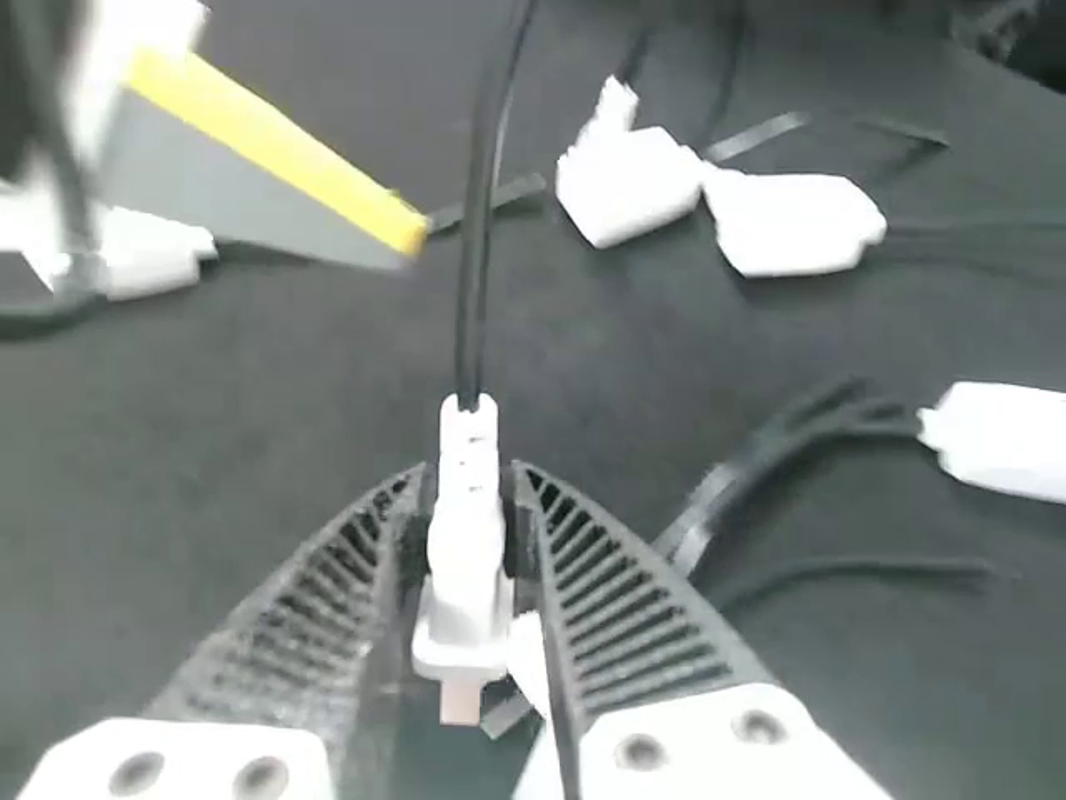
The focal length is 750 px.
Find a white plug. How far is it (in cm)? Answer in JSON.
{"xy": [627, 182], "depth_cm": 28.5}
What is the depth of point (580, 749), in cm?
7.6
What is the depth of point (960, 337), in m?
0.278
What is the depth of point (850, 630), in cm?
21.9
